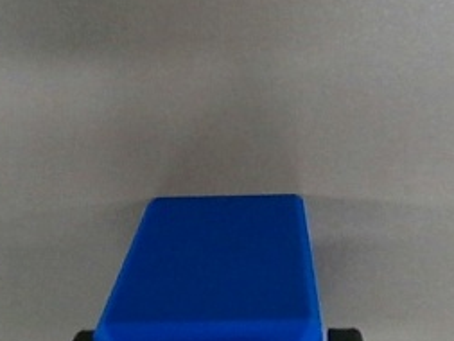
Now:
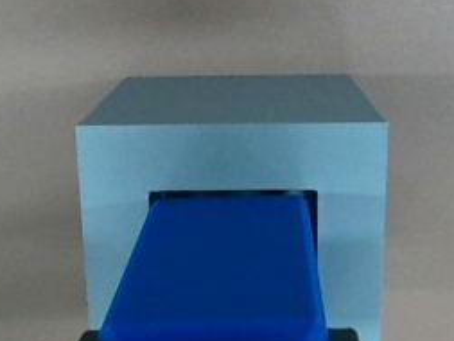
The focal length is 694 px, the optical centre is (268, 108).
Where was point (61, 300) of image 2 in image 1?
out of view
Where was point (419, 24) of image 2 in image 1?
out of view
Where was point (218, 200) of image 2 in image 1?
moved
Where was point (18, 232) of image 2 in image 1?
out of view
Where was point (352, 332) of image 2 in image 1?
on the gripper
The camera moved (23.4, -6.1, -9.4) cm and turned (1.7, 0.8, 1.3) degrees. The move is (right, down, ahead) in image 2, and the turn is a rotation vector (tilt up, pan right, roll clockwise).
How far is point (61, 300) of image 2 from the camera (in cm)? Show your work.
In image 1: out of view, so can't triangulate
Estimated depth ≈ 29.3 cm
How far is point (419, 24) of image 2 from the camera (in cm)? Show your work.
In image 1: out of view, so can't triangulate
Estimated depth ≈ 27.0 cm
